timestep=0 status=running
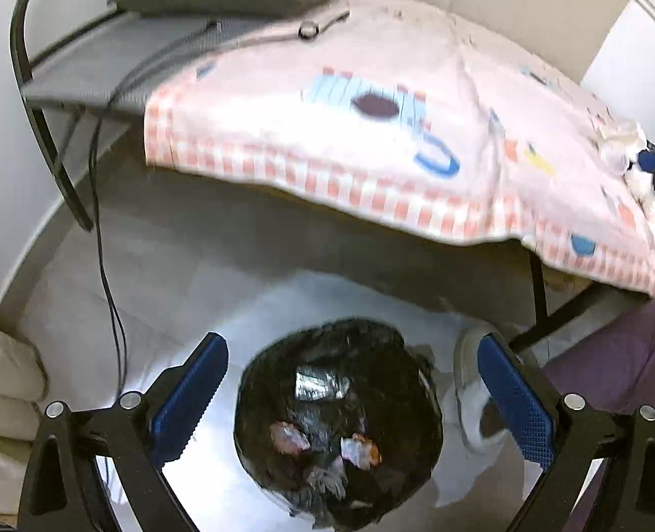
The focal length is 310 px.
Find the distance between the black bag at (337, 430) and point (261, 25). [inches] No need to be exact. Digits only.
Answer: 24
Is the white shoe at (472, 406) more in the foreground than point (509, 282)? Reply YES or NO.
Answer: YES.
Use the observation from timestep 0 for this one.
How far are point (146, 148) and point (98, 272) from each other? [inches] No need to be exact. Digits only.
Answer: 16
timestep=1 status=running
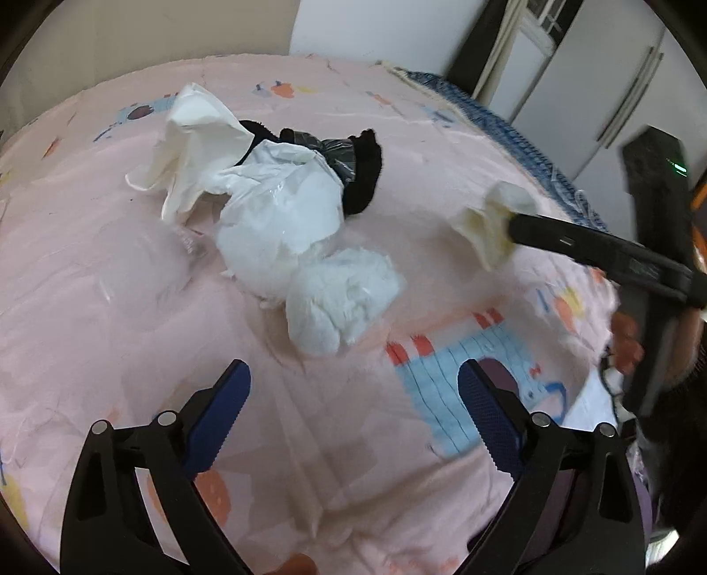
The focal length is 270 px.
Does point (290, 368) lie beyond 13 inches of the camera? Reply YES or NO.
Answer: NO.
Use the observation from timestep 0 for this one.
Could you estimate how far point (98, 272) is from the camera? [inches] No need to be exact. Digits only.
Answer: 20
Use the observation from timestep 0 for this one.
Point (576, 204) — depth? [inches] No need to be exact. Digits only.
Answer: 9
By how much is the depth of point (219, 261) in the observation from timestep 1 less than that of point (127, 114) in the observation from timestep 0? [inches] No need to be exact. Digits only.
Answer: 3
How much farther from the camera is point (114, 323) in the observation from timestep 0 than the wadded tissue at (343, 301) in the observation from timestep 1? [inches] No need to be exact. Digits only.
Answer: 14
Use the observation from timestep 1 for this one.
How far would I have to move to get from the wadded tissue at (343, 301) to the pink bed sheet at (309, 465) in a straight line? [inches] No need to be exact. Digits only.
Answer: 3
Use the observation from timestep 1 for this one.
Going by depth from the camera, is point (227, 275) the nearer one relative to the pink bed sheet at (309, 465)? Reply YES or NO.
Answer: NO.
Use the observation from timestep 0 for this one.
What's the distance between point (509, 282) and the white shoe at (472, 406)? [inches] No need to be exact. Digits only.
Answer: 14
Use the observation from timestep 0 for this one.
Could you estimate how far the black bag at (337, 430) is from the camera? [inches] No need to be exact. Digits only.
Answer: 16
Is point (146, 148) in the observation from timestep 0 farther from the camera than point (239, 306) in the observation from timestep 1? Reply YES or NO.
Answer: YES.
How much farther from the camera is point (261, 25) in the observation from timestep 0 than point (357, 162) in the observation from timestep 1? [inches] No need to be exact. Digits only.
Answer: 6
